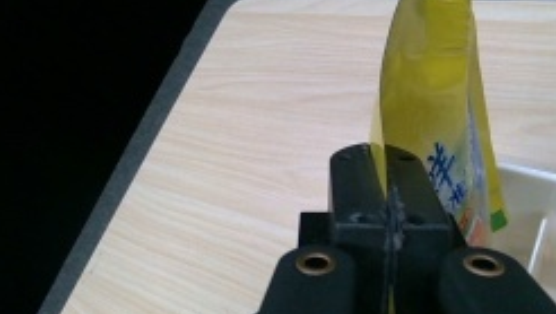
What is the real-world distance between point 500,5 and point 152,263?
0.347 meters

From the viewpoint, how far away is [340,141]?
38.1cm

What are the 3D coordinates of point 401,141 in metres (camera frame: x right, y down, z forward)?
(0.031, -0.004, 0.121)

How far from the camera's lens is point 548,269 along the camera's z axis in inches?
10.44

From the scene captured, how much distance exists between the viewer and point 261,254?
1.205 ft

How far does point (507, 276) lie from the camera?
0.067m

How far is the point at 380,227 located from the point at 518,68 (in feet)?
1.025

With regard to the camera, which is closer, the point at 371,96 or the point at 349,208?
the point at 349,208

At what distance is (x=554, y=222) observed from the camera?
23.2cm

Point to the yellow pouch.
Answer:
[435,102]

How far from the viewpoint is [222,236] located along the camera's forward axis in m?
0.391

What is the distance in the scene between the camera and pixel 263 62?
0.461 metres

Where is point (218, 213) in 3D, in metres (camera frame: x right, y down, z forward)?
(-0.047, 0.045, 0.403)

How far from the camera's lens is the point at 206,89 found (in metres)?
0.479

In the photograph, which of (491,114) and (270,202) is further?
(270,202)

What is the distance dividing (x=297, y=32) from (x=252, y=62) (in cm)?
5.1

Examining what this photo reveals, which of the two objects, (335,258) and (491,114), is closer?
(335,258)

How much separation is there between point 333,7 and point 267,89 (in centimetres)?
10.0
